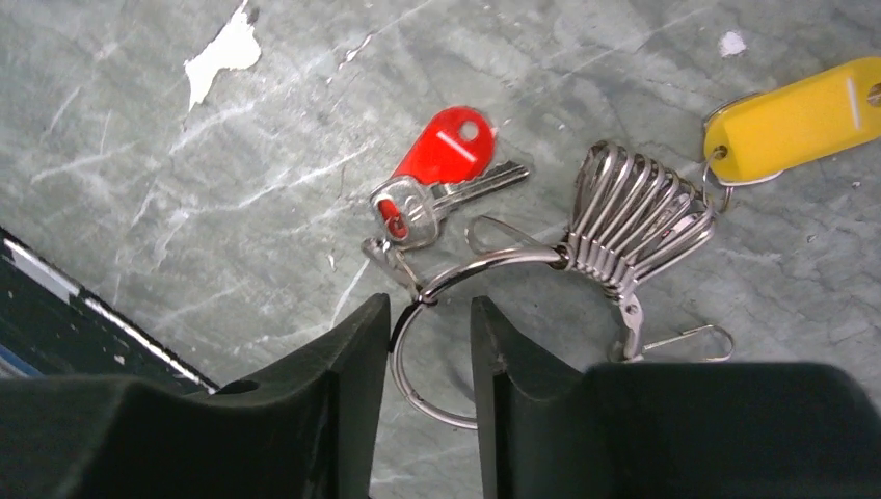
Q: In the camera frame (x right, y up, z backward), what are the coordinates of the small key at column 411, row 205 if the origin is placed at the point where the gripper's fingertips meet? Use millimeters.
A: -7, 33, -3
